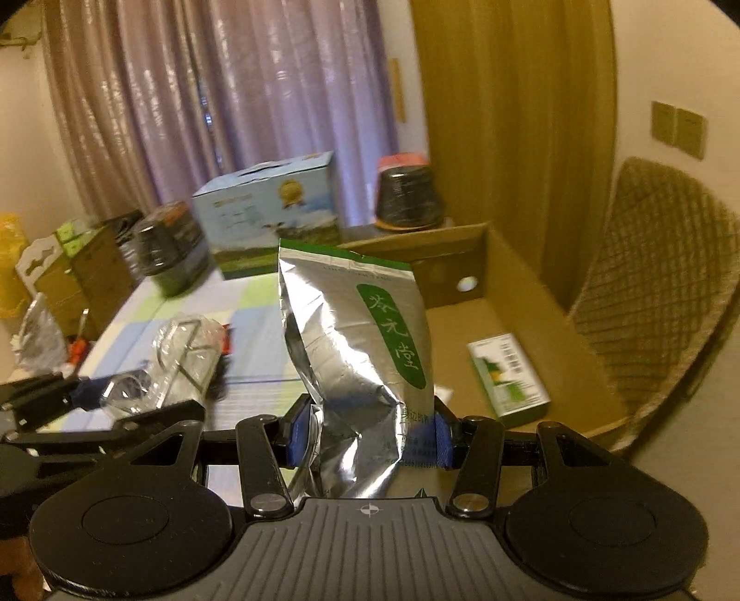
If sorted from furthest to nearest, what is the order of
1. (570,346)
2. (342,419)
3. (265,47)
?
(265,47) → (570,346) → (342,419)

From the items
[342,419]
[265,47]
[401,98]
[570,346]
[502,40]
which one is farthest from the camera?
[265,47]

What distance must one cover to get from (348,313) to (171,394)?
0.374 ft

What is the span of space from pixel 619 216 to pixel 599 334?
30.1 cm

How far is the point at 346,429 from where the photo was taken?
0.114 meters

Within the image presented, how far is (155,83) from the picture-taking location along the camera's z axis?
1.099 m

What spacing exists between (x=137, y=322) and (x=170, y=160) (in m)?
1.165

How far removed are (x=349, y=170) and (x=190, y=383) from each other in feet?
4.794

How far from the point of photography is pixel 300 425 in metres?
0.109

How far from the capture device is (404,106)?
0.897 meters

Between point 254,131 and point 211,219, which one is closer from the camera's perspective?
point 211,219

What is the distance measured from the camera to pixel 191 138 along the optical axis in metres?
1.296

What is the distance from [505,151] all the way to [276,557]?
0.822 meters

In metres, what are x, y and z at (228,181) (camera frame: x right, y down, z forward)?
(-0.275, -0.272, 0.601)

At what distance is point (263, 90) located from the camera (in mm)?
1234

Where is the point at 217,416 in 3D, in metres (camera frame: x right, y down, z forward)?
(-0.204, 0.130, 0.425)

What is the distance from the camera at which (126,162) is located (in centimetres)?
130.6

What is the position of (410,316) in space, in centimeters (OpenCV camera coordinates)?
(1.7, -0.2, 14.2)

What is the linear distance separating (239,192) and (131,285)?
1.189 m

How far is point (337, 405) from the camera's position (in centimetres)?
11.5

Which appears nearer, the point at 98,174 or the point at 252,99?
the point at 252,99

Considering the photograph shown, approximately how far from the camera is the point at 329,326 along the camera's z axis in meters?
0.125

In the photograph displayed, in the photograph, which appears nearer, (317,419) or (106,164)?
(317,419)
